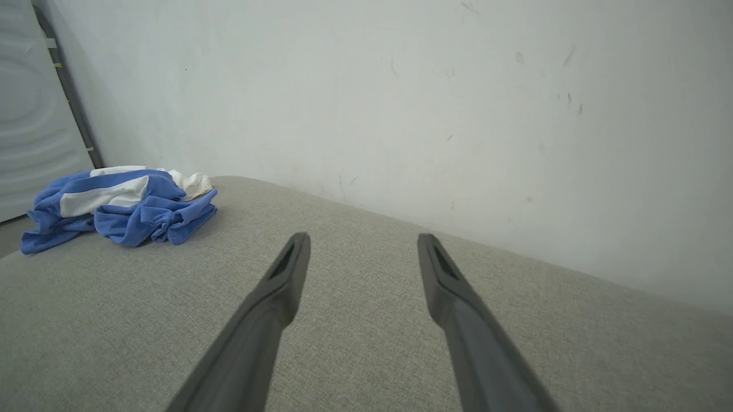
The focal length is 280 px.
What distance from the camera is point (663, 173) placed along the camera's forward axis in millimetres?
366

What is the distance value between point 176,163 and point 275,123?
0.572 m

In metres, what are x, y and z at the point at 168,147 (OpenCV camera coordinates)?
(-0.714, -0.282, 1.001)

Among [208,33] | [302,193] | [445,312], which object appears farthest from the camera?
[208,33]

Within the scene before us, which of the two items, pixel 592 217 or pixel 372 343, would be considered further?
pixel 592 217

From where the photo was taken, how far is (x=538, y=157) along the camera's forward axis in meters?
0.439

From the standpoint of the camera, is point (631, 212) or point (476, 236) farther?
point (476, 236)

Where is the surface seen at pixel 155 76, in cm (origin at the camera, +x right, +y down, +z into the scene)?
(-66.2, -46.7, 86.0)

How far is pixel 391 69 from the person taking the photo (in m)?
0.496

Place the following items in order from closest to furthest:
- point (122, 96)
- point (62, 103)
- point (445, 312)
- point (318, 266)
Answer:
point (445, 312), point (318, 266), point (122, 96), point (62, 103)

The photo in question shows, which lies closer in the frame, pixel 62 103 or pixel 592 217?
pixel 592 217

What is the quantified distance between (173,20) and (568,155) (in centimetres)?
96.4

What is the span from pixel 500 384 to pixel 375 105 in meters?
0.552

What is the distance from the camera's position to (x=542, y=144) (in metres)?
0.429

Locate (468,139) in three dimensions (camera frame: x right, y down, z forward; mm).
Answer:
(173, -148, 482)

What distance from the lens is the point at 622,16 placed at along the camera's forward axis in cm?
32.5

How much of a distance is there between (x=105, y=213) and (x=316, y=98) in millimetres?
424

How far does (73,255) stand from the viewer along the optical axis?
1.200 ft

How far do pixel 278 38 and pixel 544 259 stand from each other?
683 millimetres

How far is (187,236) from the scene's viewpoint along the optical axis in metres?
0.386

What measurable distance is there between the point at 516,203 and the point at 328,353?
1.347 ft

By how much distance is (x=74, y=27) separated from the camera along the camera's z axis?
995 millimetres

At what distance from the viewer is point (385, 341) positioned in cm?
24.8
